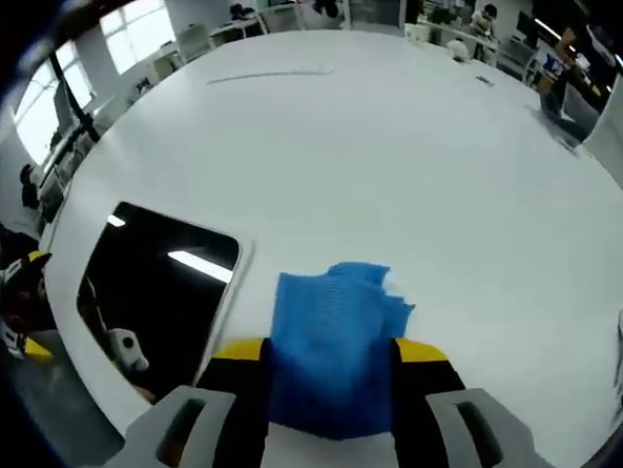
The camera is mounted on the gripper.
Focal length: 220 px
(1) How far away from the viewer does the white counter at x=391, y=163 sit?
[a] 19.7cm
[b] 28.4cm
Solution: a
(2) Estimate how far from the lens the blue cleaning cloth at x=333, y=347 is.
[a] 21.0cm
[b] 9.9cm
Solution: b
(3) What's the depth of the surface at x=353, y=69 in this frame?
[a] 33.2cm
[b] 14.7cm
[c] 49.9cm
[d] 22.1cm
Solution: a
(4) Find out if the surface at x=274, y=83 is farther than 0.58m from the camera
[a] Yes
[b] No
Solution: b
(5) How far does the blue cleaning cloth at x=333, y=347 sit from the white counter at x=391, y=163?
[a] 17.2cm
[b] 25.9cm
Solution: a
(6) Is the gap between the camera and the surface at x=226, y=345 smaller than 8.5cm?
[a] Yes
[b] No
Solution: b
